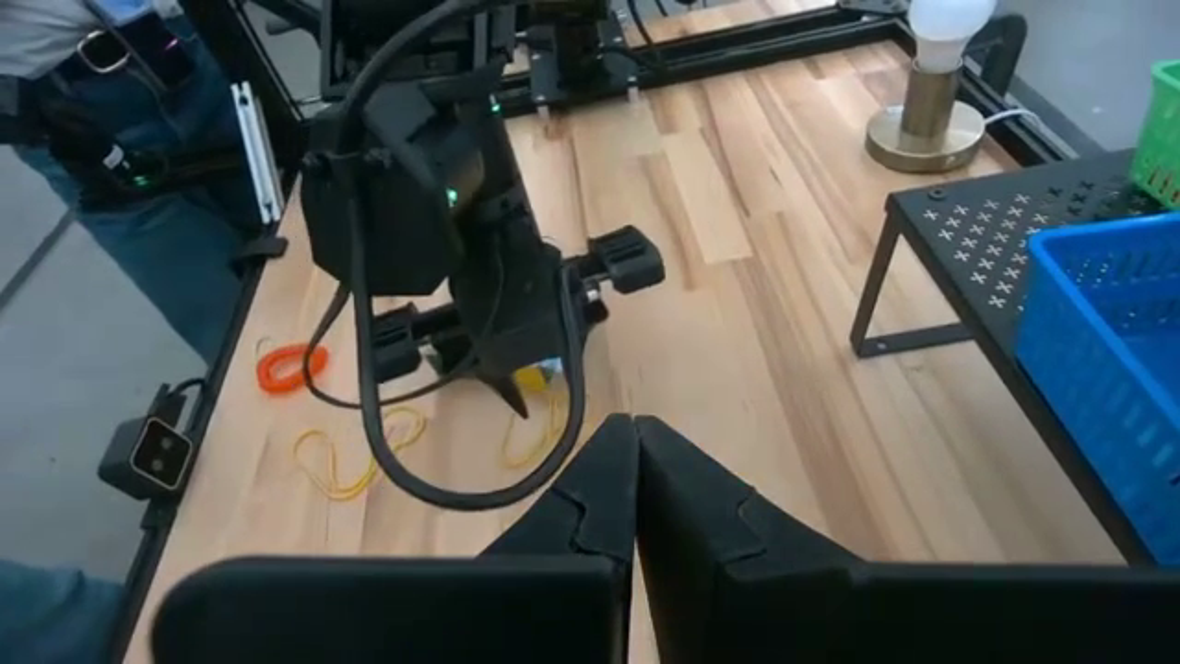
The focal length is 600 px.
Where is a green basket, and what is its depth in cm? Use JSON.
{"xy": [1156, 157], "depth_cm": 28.2}
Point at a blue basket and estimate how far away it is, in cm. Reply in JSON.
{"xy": [1099, 323], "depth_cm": 18.9}
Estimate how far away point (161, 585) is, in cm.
40.1
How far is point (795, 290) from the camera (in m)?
0.47
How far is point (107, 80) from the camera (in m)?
0.74
